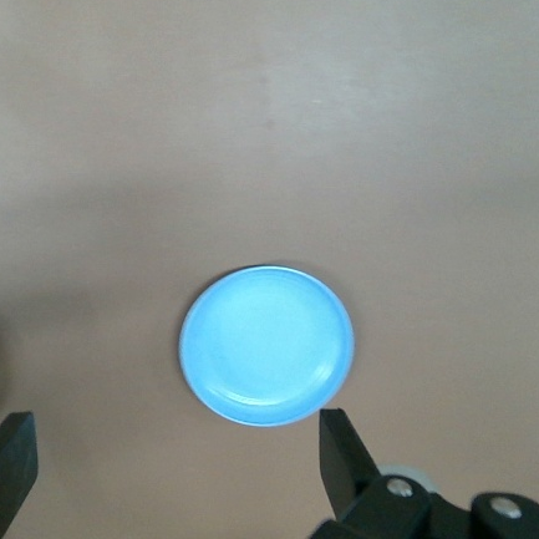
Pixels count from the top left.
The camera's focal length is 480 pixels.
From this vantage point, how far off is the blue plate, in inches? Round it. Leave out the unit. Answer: 23
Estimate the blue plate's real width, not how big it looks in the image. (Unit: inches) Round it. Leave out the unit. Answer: 8
